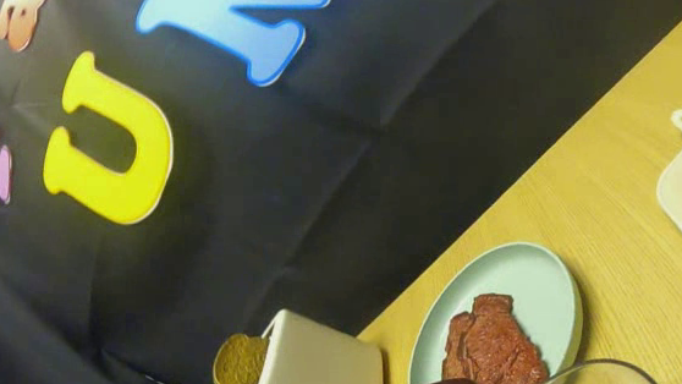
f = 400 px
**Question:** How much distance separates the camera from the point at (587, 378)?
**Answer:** 20.5 centimetres

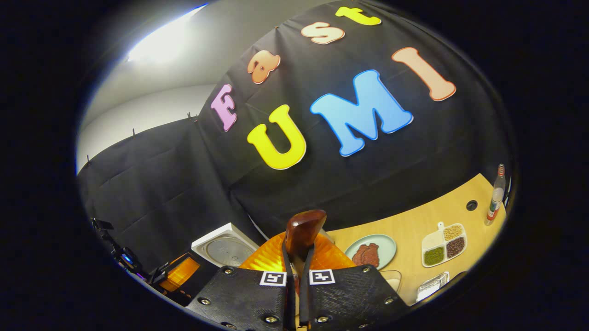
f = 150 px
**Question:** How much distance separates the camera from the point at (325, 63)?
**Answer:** 45.9 centimetres

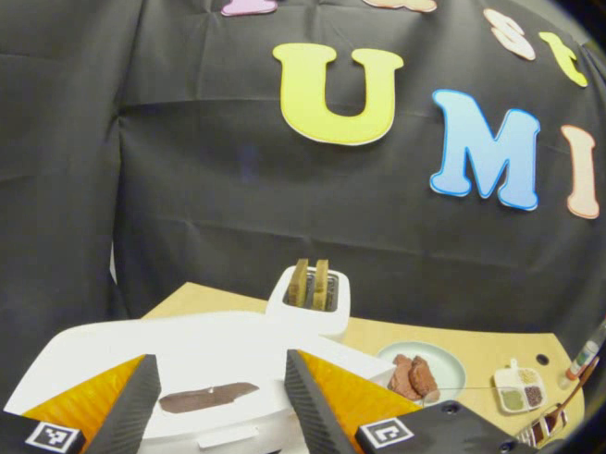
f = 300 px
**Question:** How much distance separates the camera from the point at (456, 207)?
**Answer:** 73.8 centimetres

